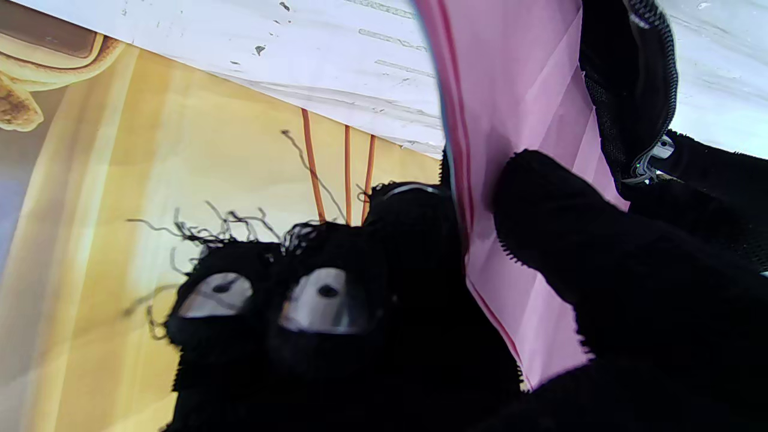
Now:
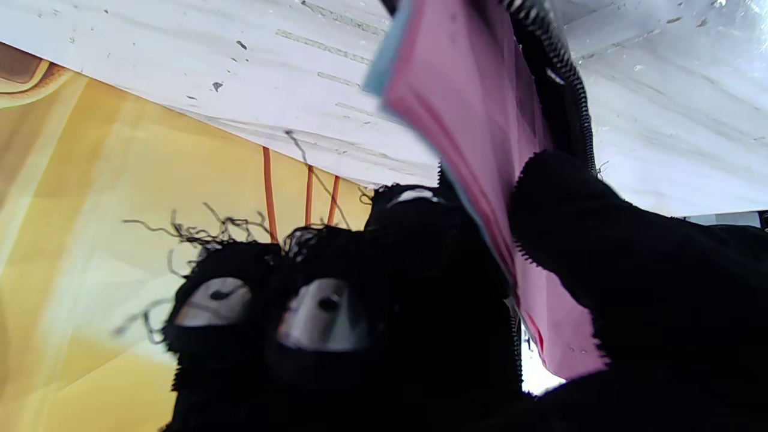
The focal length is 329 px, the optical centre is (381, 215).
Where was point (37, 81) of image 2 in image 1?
[96, 55]
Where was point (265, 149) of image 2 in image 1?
[304, 110]
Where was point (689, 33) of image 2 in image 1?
out of view
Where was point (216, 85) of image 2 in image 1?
[258, 49]
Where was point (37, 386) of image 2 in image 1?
[133, 327]
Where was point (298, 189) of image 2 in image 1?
[337, 150]
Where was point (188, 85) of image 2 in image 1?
[231, 50]
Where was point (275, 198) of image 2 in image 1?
[316, 160]
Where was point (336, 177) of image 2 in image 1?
[372, 137]
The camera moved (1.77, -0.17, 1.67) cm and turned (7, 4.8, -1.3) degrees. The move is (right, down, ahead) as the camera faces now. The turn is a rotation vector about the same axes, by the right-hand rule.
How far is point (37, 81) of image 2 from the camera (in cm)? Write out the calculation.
Match in image 1: (96, 55)
Lens distortion: too large to triangulate
Estimated depth ~ 35.9 cm
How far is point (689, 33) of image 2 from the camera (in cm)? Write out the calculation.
Match in image 1: out of view, so can't triangulate
Estimated depth ~ 24.9 cm
